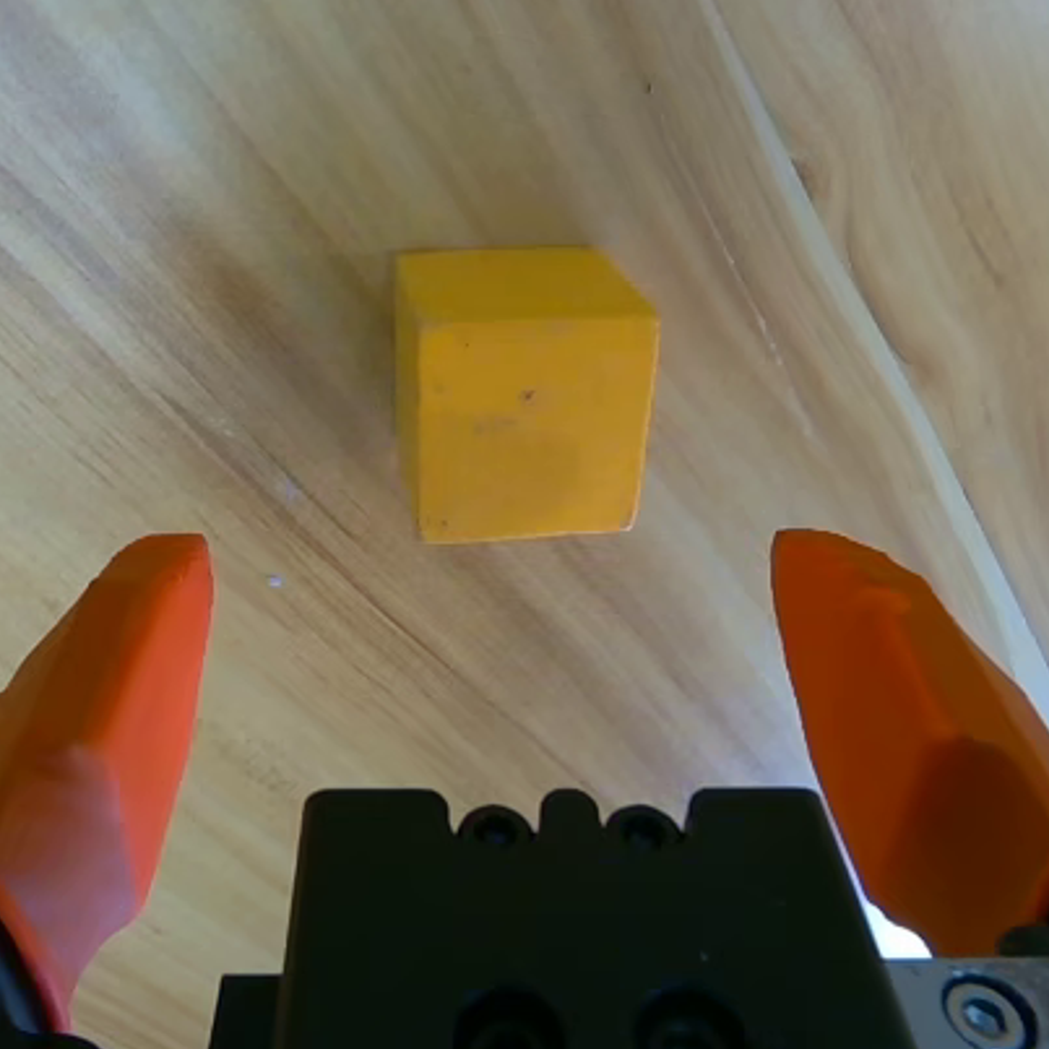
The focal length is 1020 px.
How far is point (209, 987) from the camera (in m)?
0.29
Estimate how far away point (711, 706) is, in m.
0.26
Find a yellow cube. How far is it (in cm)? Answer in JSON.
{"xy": [524, 347], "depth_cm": 16.0}
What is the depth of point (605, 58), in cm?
17.7
